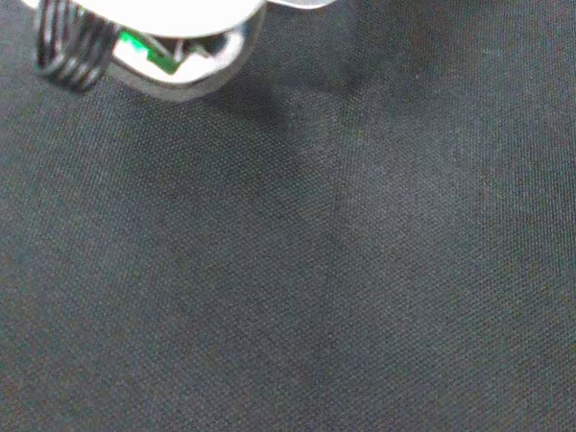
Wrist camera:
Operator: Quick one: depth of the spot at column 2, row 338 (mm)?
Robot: About 103 mm.
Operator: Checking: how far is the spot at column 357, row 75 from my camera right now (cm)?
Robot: Around 13.5 cm.
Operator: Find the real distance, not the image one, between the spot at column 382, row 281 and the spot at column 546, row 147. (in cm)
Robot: They're about 5.3 cm apart.
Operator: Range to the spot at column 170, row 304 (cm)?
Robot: About 10.9 cm from the camera.
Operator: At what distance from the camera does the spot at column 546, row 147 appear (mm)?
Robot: The spot at column 546, row 147 sits about 134 mm away.
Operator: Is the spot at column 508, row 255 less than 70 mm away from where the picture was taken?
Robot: Nope
